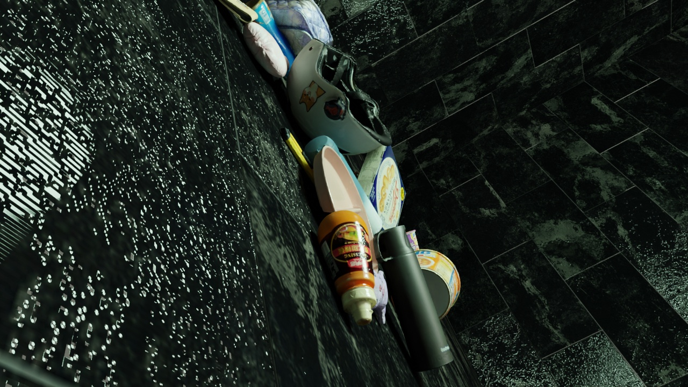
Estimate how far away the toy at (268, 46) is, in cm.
98.7
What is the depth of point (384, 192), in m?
1.09
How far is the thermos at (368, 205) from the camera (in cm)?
95.3
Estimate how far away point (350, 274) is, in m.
0.58
